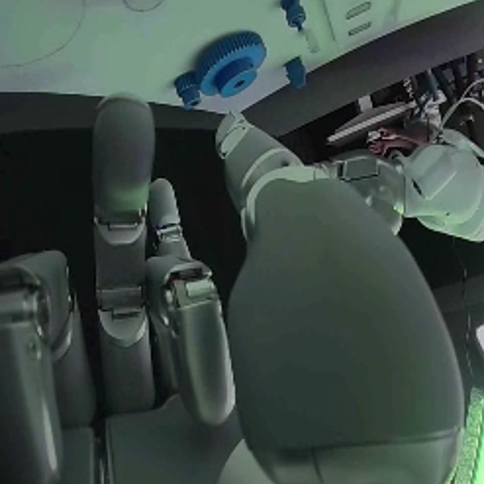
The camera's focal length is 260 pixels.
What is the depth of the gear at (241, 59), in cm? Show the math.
Real size ≈ 5.8 cm
Opposite edges: (199, 81), (265, 48)
Apparent size = √((265 − 199)² + (81 − 48)²) = 74 px
Distance from the camera = focal length × real size ÷ apparent size = 260 × 5.8 ÷ 74 = 20.4 cm
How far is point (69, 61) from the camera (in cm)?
12.7
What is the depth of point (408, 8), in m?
0.190
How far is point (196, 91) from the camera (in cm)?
21.7
